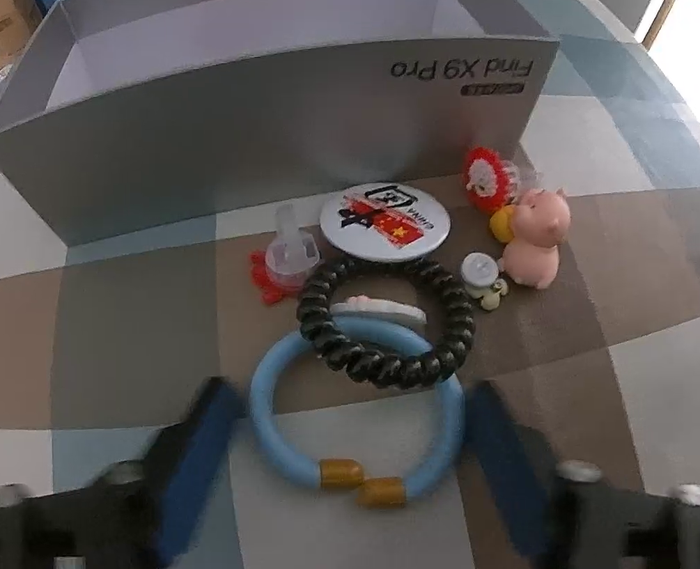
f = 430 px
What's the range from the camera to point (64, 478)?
approx. 10.4 centimeters
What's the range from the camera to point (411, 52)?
approx. 10.2 centimeters
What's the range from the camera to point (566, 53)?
approx. 20.0 centimeters
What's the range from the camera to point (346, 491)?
approx. 10.9 centimeters
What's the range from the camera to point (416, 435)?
approx. 11.6 centimeters
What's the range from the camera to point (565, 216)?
approx. 12.5 centimeters
